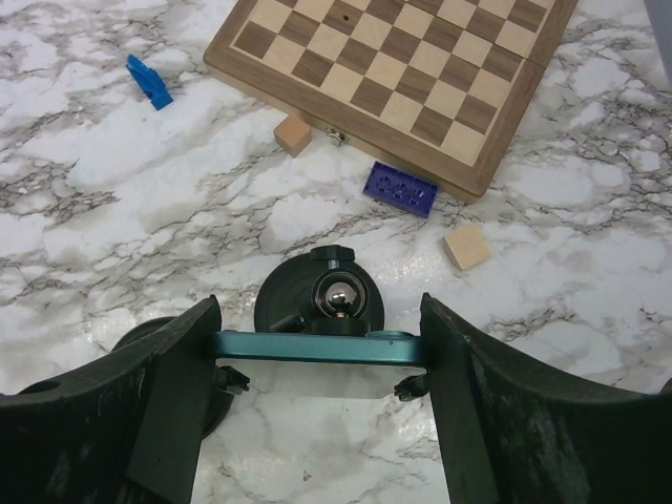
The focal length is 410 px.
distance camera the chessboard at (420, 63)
Approximately 38.3 cm.
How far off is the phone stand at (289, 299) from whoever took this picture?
Approximately 35.0 cm.
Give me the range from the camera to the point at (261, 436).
Approximately 35.2 cm.
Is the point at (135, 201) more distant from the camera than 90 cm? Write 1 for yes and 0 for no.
0
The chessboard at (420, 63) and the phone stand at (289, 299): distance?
Approximately 24.9 cm.
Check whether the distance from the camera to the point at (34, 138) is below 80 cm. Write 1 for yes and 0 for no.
1
